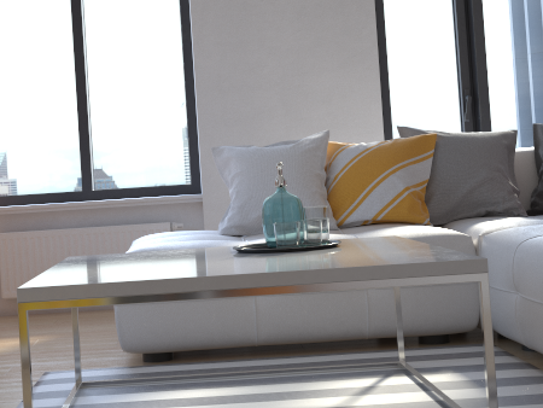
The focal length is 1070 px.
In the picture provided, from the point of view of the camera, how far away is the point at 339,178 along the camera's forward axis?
468 cm

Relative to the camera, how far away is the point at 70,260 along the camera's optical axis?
334 cm

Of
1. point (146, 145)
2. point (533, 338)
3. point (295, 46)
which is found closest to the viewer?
point (533, 338)

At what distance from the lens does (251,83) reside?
19.0ft

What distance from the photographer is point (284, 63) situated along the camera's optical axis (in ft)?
19.0

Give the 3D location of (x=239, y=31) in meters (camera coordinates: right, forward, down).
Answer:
(-0.17, 5.77, -0.93)

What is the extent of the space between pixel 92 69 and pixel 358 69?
1.56 meters

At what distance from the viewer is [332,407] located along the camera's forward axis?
3.04 m

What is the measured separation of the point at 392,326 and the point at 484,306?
1.49m

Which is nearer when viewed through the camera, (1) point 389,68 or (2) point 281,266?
(2) point 281,266

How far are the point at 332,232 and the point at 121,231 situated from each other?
166cm

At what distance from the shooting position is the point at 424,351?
3887 millimetres

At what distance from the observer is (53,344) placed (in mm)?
4637

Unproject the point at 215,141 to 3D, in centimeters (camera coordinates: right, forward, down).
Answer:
(-30, 577, -34)

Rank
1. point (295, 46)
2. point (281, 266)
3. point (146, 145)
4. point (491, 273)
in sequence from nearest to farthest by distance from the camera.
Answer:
point (281, 266) < point (491, 273) < point (295, 46) < point (146, 145)

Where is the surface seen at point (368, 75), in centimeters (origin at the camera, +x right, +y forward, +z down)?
(52, 583, -70)

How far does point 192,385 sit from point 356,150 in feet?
5.37

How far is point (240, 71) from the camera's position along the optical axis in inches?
227

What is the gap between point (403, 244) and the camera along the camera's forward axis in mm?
3163

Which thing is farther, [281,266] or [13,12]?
[13,12]

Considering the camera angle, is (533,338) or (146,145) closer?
(533,338)

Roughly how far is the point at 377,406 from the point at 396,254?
484 mm

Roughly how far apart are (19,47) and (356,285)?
13.6ft
